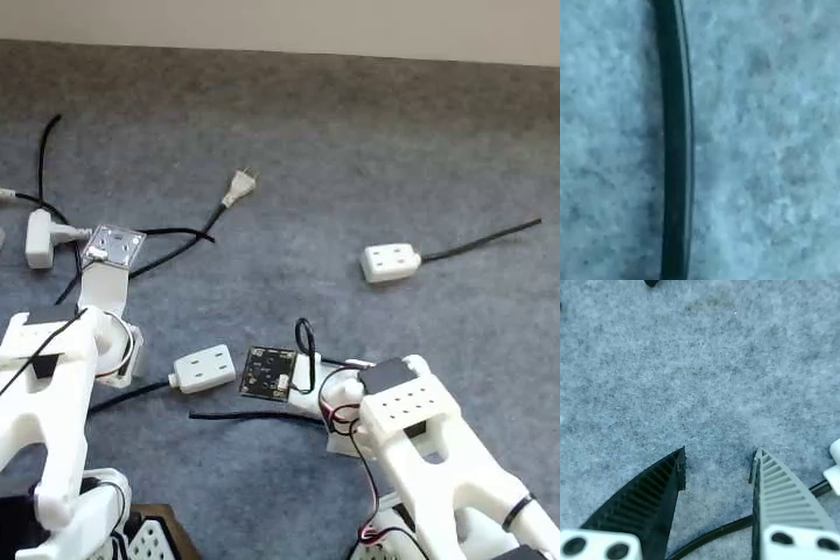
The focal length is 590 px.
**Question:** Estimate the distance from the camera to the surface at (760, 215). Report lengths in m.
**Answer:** ~0.11 m

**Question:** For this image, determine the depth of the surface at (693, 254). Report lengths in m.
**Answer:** ~0.11 m

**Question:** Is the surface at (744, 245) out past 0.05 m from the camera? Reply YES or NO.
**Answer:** YES

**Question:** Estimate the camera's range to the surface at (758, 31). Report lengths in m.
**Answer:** ~0.10 m

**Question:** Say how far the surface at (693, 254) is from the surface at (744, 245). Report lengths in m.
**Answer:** ~0.01 m

